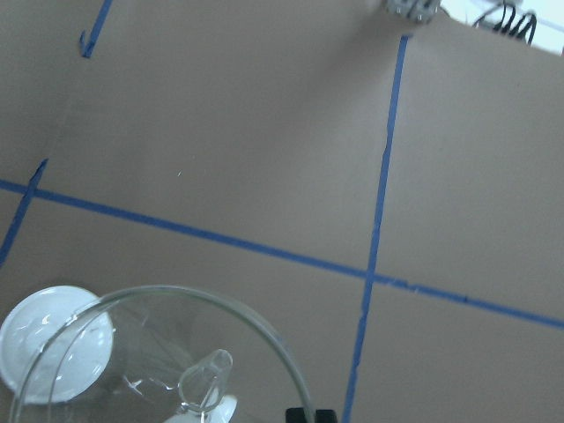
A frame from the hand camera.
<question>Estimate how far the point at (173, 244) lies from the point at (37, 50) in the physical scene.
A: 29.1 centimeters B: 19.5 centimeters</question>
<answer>A</answer>
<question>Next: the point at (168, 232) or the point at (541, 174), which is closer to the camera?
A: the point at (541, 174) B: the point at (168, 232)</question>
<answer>B</answer>
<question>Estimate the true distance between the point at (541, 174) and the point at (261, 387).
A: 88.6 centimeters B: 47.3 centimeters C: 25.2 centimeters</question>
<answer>B</answer>
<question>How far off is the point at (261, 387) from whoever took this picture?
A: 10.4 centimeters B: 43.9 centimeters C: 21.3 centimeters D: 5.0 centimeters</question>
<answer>B</answer>
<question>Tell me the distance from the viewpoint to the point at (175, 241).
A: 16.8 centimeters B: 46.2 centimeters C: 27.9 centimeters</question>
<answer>B</answer>
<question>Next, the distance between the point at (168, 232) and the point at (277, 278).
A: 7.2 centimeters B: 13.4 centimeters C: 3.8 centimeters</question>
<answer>B</answer>
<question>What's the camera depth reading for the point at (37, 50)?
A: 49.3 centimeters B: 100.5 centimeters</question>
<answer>A</answer>
